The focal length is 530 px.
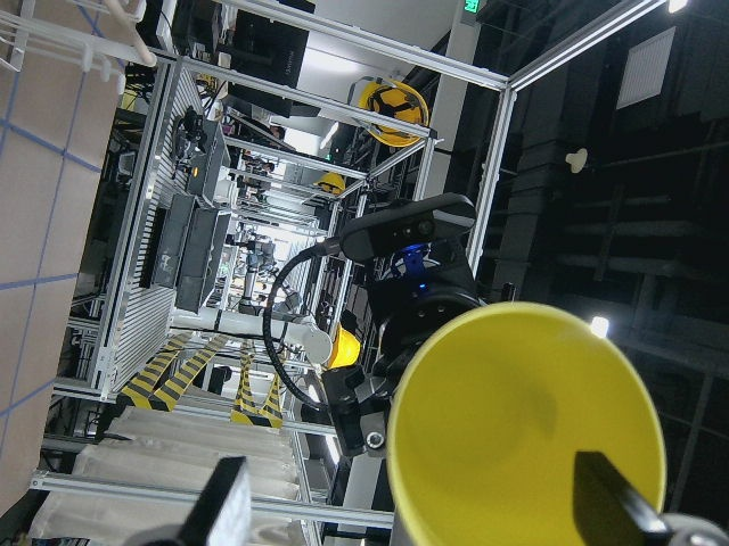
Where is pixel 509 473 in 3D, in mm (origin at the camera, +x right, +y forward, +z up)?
(57, 213, -80)

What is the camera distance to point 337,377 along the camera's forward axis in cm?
28.9

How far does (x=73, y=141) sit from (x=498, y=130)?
964 millimetres

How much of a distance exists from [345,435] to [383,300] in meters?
0.11

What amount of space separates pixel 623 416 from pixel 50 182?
1.01 meters

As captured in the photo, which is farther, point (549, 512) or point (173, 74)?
point (173, 74)

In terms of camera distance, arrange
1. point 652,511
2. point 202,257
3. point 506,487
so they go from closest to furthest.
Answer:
point 652,511, point 506,487, point 202,257

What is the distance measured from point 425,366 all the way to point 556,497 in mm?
68

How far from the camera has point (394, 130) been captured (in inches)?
71.85

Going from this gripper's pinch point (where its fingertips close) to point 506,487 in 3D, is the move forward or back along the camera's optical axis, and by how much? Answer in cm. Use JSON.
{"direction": "forward", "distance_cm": 4.9}

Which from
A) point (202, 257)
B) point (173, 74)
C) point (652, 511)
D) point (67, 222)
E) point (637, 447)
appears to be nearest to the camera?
point (652, 511)

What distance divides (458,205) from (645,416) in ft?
0.58

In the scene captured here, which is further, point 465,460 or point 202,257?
point 202,257

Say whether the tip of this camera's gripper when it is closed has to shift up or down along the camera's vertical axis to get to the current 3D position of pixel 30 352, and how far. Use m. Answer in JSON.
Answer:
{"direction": "down", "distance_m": 0.091}

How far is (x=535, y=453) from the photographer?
21.2 cm

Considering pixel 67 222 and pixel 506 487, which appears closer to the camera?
pixel 506 487

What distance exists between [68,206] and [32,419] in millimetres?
460

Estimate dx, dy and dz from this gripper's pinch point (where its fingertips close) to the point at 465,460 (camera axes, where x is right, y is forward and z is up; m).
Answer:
(0.028, 0.058, -0.019)

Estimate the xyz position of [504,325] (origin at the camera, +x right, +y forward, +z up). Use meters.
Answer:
(0.047, 0.182, -0.018)

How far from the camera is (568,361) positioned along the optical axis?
190 millimetres

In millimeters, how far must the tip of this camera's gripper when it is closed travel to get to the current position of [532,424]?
78

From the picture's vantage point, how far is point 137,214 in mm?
1710

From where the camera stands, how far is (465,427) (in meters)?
0.22

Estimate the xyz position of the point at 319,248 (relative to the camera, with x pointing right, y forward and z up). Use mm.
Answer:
(-32, 345, 17)

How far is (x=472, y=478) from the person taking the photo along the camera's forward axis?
0.702 ft

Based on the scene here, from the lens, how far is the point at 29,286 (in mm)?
938

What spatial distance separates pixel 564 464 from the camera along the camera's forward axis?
20.1cm
